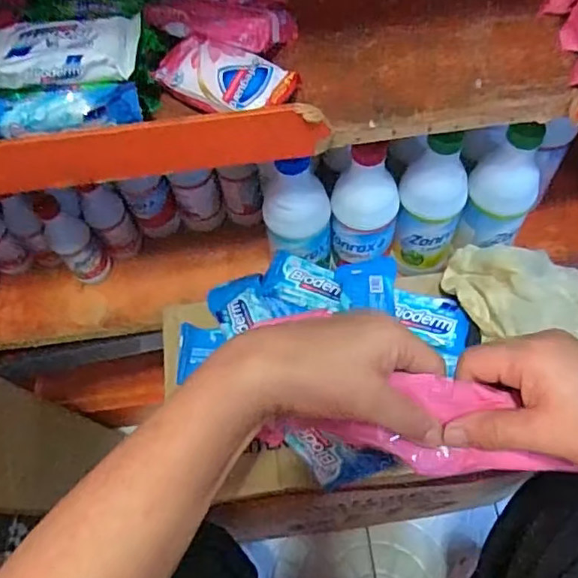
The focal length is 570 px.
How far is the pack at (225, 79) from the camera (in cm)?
41.8
